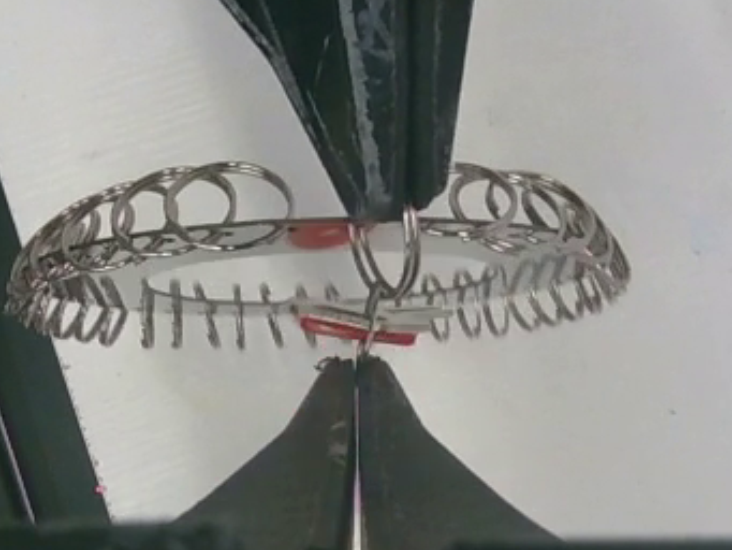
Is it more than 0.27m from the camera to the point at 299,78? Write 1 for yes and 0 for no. 0
